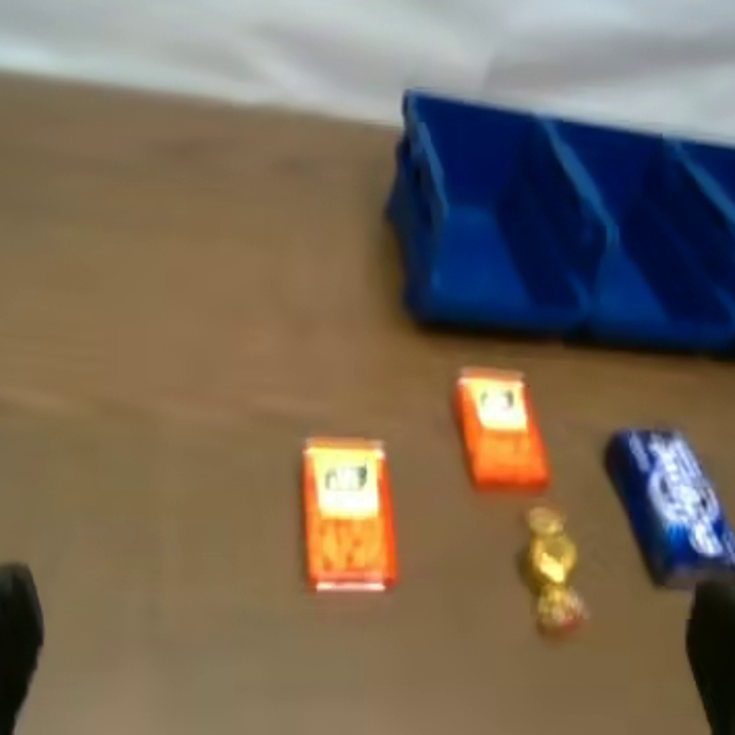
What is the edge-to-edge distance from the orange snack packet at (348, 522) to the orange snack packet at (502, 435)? 2 inches
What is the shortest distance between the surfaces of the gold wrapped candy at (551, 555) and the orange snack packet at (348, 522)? 3 inches
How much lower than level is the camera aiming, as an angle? 43°
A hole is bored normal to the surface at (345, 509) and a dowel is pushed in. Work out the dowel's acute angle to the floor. 89°
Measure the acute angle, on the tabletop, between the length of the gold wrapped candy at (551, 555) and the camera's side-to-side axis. 85°
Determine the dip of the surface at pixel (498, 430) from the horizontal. 1°
